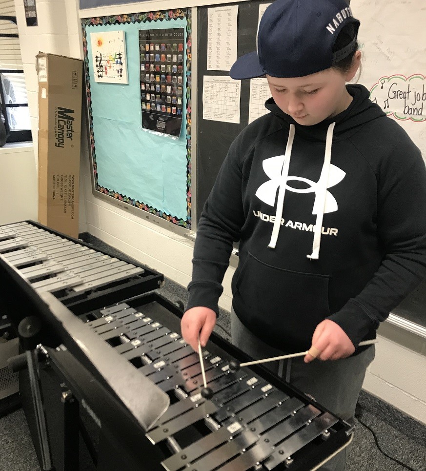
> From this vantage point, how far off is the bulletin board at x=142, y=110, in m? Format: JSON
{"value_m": 3.48}
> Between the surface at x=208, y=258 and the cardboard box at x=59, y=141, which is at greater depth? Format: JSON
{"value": "cardboard box at x=59, y=141"}
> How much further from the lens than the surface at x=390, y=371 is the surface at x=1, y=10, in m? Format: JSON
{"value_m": 1.57}
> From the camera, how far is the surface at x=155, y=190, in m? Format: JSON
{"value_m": 3.58}
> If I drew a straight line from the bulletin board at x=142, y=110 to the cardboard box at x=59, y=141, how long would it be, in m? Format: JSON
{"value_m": 0.76}
